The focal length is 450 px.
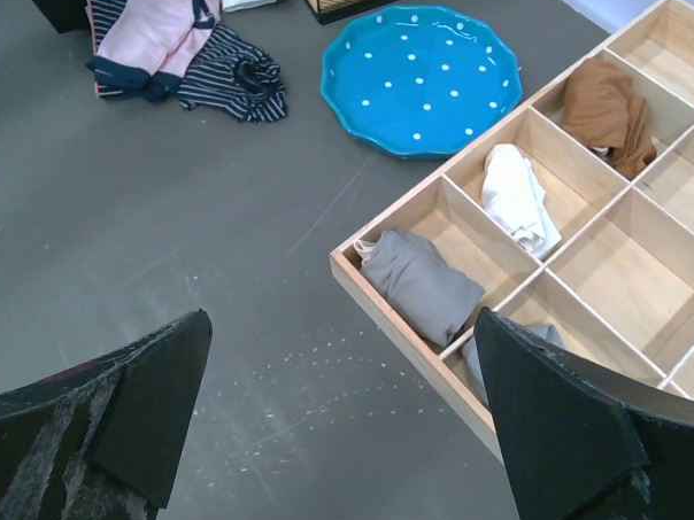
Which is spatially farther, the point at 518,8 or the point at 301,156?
the point at 518,8

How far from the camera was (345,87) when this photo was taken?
1.486 ft

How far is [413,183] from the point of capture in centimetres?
42.0

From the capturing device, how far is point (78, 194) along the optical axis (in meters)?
0.423

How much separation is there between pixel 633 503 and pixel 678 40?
1.855ft

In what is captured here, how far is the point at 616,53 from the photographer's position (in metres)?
0.448

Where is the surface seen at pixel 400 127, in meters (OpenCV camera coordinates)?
(0.052, -0.127, 0.433)

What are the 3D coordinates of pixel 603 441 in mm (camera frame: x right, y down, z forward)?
(44, 31, 76)

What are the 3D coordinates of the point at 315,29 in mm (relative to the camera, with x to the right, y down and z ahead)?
(-35, -258, 502)

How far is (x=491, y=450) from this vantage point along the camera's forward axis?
0.324 meters

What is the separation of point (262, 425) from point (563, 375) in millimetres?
287

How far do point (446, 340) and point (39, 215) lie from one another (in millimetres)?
379

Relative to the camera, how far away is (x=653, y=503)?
65mm

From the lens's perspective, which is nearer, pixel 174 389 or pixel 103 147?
pixel 174 389

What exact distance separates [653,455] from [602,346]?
30.8 centimetres

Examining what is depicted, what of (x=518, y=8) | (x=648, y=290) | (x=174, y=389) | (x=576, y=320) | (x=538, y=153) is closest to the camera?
(x=174, y=389)

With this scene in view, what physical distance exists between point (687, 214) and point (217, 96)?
45.6 centimetres

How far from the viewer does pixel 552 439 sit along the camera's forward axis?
0.313 feet

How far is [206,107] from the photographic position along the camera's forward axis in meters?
0.460

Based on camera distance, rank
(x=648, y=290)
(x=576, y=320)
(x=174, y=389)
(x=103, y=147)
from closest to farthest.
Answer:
(x=174, y=389) → (x=576, y=320) → (x=648, y=290) → (x=103, y=147)

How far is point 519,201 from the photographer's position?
36.1cm

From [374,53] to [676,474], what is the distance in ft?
1.577

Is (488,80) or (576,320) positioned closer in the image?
(576,320)
